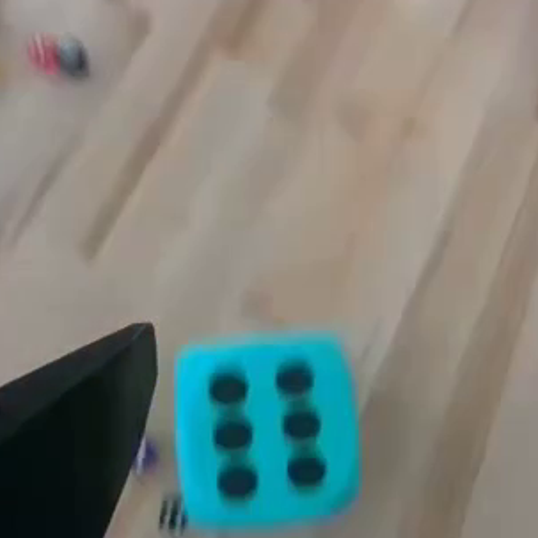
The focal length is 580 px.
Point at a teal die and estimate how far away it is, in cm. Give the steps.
Pixel: (269, 450)
Opposite edges: (177, 435), (356, 426)
Apparent size = sqrt((356 - 177)**2 + (435 - 426)**2) = 179 px
True size ~ 7.7 cm
Depth = focal length * true size / apparent size = 580 * 7.7 / 179 = 24.9 cm
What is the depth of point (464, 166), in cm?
37.9
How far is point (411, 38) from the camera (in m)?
0.40
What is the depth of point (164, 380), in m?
0.32
